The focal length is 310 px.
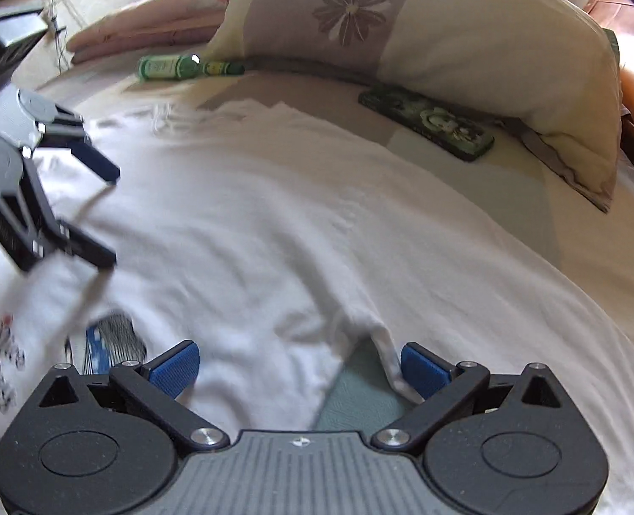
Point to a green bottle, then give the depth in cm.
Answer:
(181, 64), 43.9 cm

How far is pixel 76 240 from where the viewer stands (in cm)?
15.2

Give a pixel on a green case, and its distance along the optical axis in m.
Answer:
(431, 124), 0.310 m

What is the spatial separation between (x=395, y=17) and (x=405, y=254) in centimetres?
32.1

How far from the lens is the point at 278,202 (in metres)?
0.219

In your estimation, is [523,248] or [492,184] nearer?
[523,248]

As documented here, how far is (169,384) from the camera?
0.098 metres

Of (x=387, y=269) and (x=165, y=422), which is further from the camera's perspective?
(x=387, y=269)

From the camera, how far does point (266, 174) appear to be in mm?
242

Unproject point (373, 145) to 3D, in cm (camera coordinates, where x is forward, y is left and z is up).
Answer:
(27.2, -5.2, 10.2)

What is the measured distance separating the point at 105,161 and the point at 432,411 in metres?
0.292

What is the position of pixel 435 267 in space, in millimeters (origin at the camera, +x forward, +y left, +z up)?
(184, -73, -5)

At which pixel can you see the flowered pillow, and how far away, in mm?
(439,45), 295 mm

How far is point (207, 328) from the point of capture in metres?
0.157

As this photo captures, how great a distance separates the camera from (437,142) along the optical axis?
0.299m

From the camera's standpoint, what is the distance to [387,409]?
0.426 feet

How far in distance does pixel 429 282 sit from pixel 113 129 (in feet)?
1.388

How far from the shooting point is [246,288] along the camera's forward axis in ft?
0.566

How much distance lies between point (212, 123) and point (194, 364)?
0.267 meters
